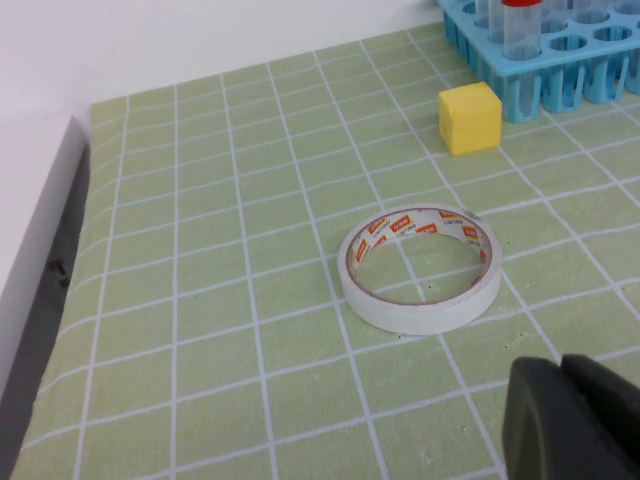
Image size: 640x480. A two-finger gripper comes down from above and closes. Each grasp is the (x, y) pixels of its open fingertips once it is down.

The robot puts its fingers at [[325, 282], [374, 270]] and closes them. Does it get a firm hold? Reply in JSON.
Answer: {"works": true}

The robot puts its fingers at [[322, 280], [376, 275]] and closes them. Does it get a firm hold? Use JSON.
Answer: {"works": true}

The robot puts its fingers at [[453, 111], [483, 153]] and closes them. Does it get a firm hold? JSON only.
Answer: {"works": true}

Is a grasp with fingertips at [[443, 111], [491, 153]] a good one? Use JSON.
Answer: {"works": true}

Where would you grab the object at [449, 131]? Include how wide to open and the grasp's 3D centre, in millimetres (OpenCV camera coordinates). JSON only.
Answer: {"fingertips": [[431, 122], [506, 143]], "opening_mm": 63, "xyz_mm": [105, -82, 442]}

